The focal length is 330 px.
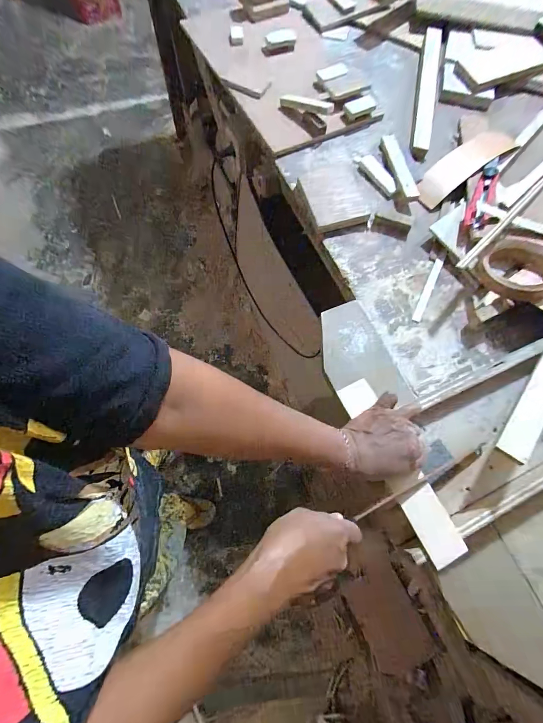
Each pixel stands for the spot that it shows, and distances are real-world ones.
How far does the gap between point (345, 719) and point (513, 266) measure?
1198mm

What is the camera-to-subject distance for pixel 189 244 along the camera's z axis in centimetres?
147.6

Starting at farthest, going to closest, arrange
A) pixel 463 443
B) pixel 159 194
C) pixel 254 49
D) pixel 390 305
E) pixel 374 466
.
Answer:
1. pixel 159 194
2. pixel 254 49
3. pixel 390 305
4. pixel 463 443
5. pixel 374 466

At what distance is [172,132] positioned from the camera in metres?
1.71

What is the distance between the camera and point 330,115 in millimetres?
602

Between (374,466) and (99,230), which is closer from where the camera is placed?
(374,466)

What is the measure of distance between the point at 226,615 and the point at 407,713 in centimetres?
107.2

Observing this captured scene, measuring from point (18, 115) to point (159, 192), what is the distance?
0.89 metres

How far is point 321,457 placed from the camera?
31.1 cm

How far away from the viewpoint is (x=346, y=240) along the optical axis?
54.4cm

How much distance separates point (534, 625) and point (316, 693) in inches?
36.42

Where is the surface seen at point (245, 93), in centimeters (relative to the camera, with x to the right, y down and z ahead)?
(-5.0, -51.9, 63.7)

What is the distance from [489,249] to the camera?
19.26 inches

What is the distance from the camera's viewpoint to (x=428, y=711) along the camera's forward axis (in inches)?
33.73

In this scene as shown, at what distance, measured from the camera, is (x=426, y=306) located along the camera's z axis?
0.50 m

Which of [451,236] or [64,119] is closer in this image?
[451,236]

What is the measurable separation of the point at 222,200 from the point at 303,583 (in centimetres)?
128.6

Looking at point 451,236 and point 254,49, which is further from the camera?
point 254,49

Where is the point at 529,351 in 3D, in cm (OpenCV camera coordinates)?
(34.9, -1.4, 44.3)

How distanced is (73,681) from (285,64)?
990mm

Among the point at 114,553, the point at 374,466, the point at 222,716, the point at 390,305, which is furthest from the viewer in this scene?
the point at 222,716

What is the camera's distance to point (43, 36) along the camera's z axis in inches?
63.52

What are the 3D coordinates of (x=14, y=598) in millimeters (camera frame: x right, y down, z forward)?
(-141, 130, 179)
